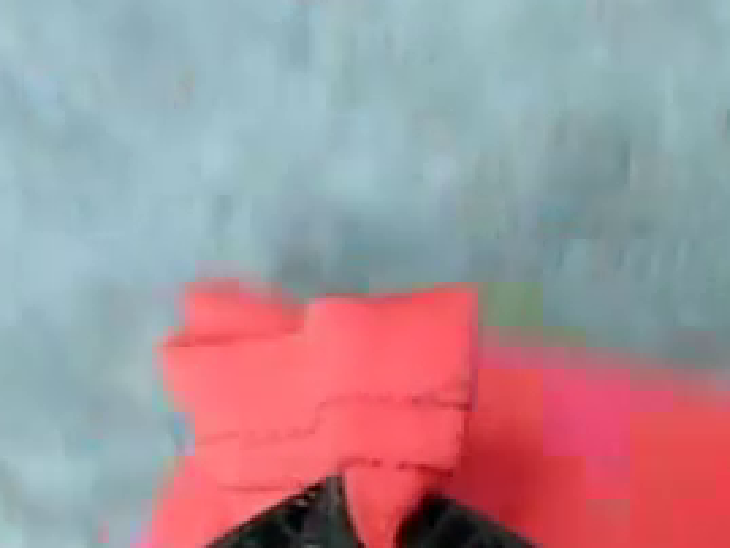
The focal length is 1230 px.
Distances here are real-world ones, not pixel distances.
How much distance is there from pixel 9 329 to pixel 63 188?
0.022 m

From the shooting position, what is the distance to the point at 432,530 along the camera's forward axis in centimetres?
12.7

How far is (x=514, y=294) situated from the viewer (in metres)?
0.184

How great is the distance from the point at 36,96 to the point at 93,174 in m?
0.014

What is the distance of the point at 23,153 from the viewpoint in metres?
0.186

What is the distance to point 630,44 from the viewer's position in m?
0.185

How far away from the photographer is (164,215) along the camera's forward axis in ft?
0.608

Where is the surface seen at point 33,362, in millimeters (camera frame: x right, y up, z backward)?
(-49, -13, -184)

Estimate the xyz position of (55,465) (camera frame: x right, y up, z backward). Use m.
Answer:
(-0.045, -0.028, -0.183)

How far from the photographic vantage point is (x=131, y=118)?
186mm

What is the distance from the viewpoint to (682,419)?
0.169 metres

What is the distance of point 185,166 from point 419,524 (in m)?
0.077

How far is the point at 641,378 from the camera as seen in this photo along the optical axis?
0.559 feet

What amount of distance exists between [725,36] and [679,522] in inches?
2.88

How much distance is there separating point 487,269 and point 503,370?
18 mm

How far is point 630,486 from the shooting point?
0.168 m

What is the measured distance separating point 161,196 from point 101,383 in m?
0.029

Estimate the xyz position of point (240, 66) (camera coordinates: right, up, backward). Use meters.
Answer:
(-0.019, 0.031, -0.186)
